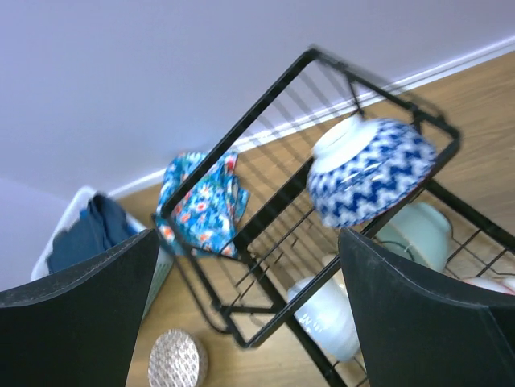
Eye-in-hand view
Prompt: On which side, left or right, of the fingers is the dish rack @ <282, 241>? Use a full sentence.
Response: To grasp the dish rack @ <282, 241>, the jaws have to slide right.

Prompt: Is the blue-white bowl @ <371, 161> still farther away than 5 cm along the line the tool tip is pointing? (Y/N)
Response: Y

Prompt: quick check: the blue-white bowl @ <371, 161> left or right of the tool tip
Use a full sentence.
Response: The blue-white bowl @ <371, 161> lies to the gripper's right.

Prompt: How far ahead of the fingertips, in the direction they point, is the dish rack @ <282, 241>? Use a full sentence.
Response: In the pointing direction, the distance still to close between the jaws and the dish rack @ <282, 241> is 21 cm.

